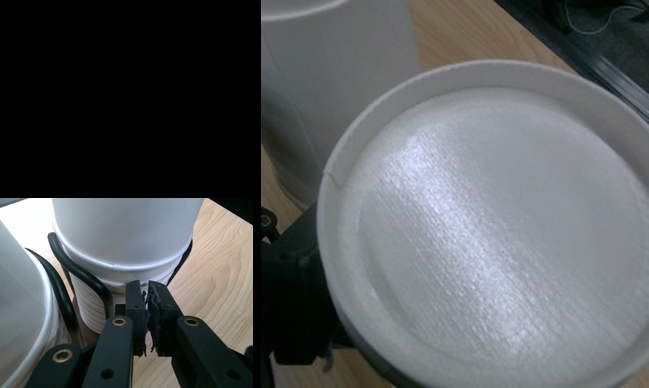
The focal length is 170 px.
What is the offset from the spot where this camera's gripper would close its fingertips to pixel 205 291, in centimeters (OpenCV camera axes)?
(11.1, -0.4, 15.0)

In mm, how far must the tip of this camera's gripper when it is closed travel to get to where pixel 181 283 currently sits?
170

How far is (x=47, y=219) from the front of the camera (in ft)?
1.005

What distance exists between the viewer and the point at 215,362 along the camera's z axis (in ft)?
0.169

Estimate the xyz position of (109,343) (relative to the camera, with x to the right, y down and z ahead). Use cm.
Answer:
(-0.6, 1.8, 6.0)

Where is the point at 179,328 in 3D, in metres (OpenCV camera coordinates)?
(0.022, 0.015, 0.069)

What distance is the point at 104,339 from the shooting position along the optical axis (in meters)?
0.062

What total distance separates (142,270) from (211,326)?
192mm

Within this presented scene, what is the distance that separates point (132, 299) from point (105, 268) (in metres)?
0.020

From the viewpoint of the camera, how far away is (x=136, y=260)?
0.081m

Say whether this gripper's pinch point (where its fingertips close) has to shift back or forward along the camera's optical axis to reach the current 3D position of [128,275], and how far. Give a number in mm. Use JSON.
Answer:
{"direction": "back", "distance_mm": 23}

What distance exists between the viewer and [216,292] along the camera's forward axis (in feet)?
0.862

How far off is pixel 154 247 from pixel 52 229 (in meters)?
0.275

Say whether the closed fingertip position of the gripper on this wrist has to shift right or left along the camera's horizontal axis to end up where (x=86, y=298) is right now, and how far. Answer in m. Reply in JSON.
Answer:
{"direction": "left", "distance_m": 0.042}

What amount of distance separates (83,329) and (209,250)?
0.844 feet

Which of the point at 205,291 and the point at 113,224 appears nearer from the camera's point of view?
the point at 113,224

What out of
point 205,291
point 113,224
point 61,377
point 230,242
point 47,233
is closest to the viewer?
point 61,377

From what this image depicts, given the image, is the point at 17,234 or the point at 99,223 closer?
the point at 99,223

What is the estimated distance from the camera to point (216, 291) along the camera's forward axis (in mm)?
264

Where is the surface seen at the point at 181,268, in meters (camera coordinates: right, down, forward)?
(0.089, -0.039, 0.279)

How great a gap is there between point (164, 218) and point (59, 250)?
56 mm

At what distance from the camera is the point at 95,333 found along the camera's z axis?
19.9 centimetres

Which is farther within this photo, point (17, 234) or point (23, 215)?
point (23, 215)

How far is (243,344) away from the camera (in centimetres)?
22.5

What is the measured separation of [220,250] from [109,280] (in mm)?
294

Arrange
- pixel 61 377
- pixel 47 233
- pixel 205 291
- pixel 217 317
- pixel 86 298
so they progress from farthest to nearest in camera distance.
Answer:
pixel 47 233
pixel 205 291
pixel 217 317
pixel 86 298
pixel 61 377

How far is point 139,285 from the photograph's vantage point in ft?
0.299
